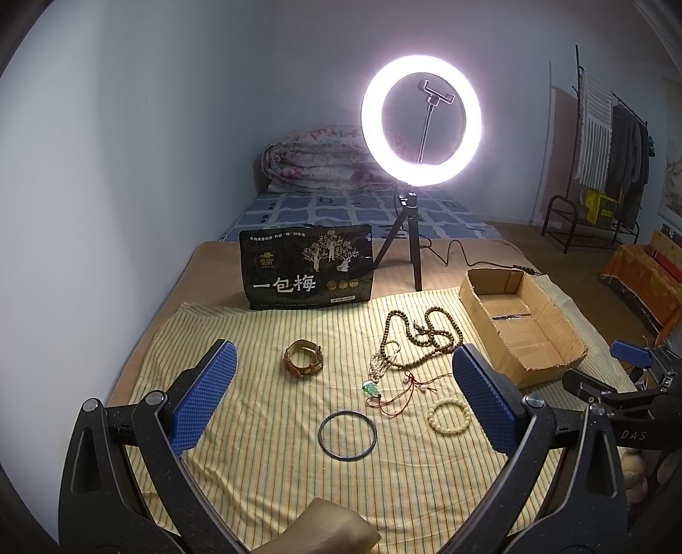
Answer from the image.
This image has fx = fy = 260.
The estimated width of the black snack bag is 146mm.
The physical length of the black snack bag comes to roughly 231mm.
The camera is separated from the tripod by 506mm.
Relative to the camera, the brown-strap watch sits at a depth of 344mm.
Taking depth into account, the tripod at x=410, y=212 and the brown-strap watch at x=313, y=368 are 347mm apart.
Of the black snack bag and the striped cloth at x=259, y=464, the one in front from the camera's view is the striped cloth.
